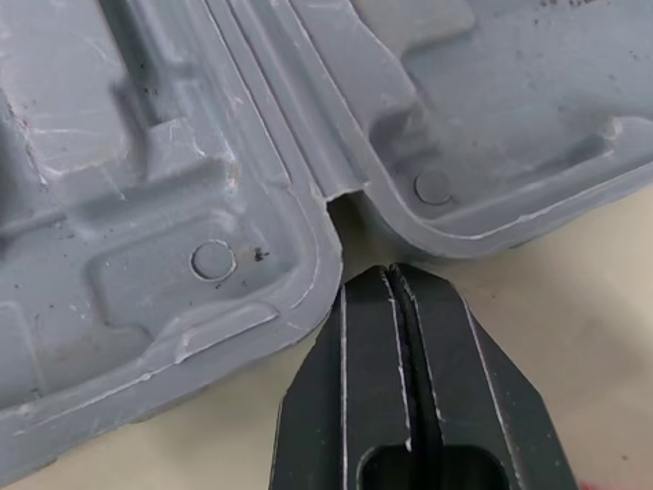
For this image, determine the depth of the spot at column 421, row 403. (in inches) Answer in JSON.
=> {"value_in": 2.5}
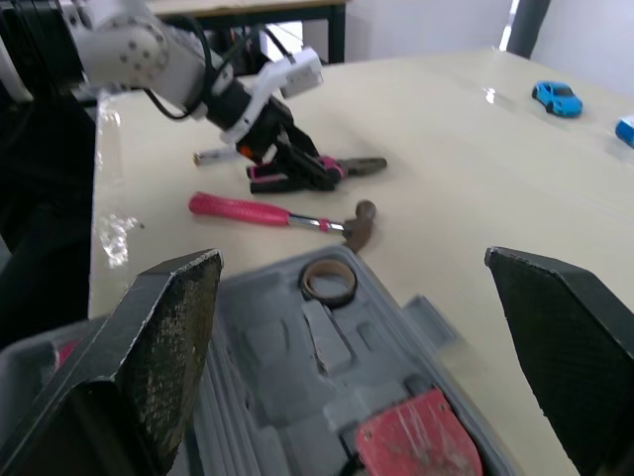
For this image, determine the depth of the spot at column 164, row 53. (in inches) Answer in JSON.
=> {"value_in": 12.0}
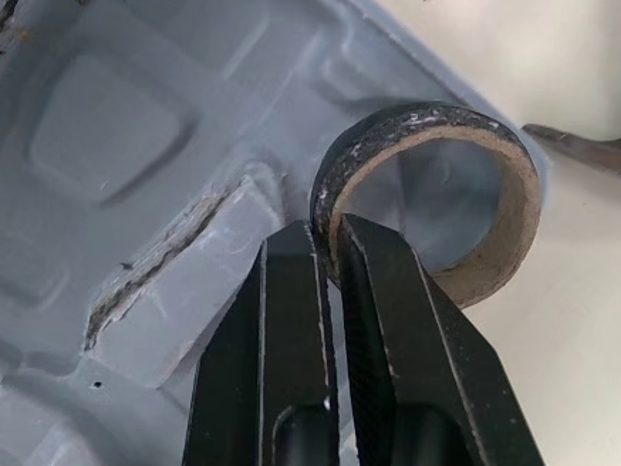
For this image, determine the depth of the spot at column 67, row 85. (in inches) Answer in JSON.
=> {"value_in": 4.4}
